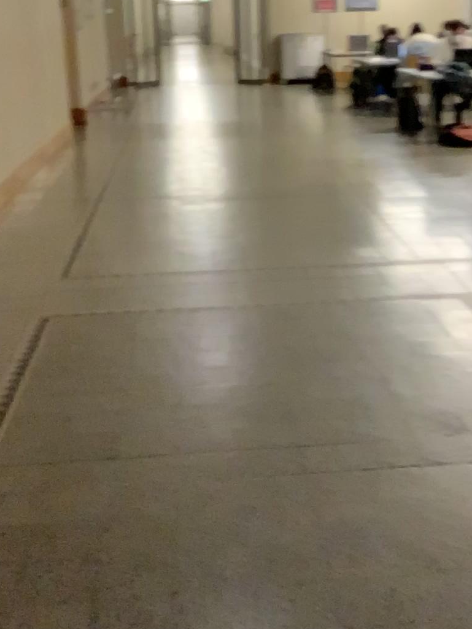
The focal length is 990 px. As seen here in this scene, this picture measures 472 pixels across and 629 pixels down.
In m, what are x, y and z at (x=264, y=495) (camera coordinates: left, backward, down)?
(-0.09, -2.97, 0.54)

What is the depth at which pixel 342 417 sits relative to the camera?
3501 millimetres

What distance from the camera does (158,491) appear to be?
3.02 m

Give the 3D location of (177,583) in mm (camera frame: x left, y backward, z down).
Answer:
(146, -2543, 674)

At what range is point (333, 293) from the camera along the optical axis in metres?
4.93

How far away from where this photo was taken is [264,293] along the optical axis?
4960 millimetres

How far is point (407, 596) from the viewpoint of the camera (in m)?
2.44

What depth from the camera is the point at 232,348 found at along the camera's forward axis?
13.9 ft

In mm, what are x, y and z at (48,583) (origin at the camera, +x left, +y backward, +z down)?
(471, -2570, 675)

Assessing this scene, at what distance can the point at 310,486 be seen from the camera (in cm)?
301

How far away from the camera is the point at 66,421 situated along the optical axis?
3.54 m

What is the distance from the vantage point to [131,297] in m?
4.95
